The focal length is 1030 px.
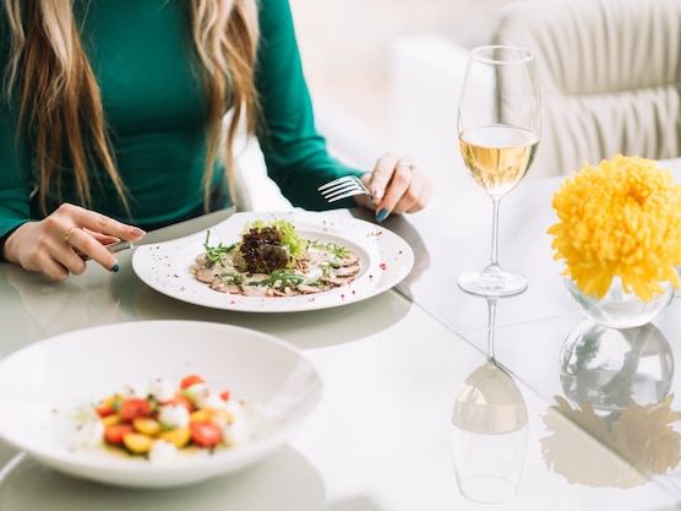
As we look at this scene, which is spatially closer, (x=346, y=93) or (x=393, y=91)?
(x=393, y=91)

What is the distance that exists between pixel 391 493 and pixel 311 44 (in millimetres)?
4131

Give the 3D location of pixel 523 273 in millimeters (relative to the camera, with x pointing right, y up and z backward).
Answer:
(226, -23, -1274)

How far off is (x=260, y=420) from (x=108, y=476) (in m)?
0.15

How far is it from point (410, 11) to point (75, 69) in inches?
132

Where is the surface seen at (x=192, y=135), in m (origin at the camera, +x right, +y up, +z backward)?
(-0.27, 0.22, -1.86)

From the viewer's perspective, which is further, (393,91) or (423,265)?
(393,91)

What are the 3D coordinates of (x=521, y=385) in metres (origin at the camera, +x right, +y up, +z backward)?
(0.17, -0.13, -1.00)

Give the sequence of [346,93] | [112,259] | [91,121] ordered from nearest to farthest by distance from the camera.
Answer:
[112,259] → [91,121] → [346,93]

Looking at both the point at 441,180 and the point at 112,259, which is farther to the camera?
the point at 441,180

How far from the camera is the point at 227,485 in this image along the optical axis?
0.84 metres

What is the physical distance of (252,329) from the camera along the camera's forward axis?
111 centimetres

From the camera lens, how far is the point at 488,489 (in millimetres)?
829

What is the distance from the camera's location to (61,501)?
81cm

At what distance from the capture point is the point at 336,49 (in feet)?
15.8

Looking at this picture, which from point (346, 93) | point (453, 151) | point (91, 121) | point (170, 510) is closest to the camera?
point (170, 510)

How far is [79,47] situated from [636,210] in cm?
98

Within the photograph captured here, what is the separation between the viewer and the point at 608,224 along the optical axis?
1027 millimetres

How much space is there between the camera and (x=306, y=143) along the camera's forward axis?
186 cm

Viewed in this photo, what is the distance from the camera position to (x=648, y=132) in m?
2.21

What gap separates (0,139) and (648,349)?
40.6 inches

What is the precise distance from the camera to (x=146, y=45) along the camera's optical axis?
1.77 meters

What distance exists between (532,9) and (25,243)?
4.03 ft
